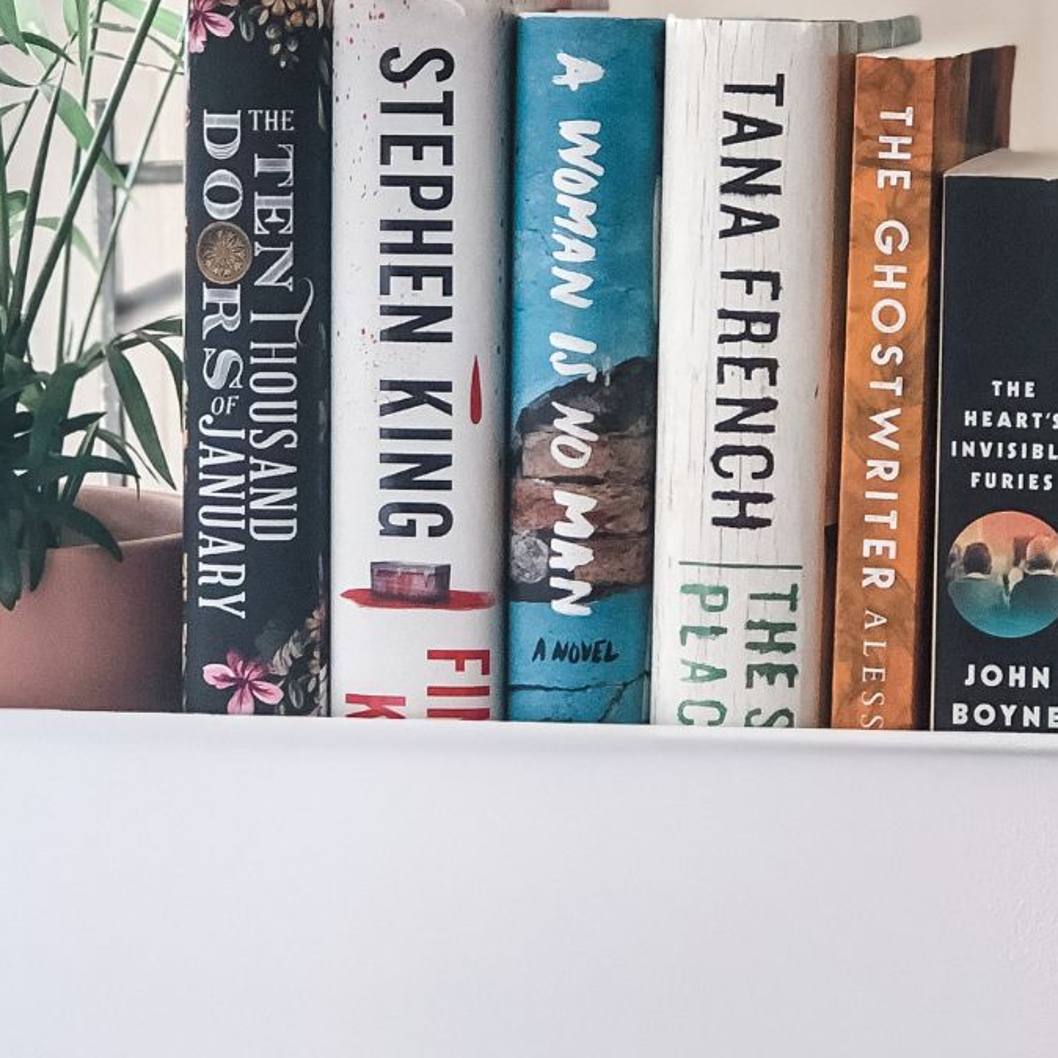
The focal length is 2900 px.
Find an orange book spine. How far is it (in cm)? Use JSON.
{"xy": [887, 390], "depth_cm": 67.6}
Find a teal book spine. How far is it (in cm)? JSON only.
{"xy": [581, 363], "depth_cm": 68.7}
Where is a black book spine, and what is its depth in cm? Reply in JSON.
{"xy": [256, 353], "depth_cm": 69.3}
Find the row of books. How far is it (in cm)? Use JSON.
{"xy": [721, 386], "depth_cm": 68.0}
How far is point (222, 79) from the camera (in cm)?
69.2
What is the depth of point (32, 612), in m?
0.70
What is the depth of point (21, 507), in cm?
69.8
